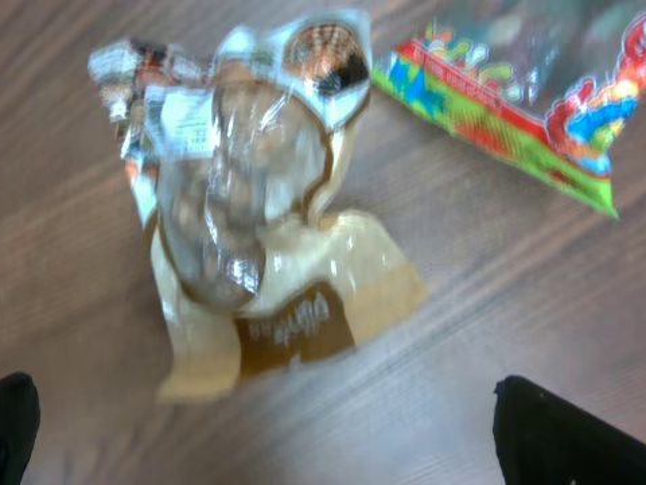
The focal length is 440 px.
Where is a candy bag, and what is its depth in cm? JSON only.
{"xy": [288, 280], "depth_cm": 25.0}
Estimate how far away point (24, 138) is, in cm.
26.3
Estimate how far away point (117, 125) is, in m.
0.25
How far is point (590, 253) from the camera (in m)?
0.27
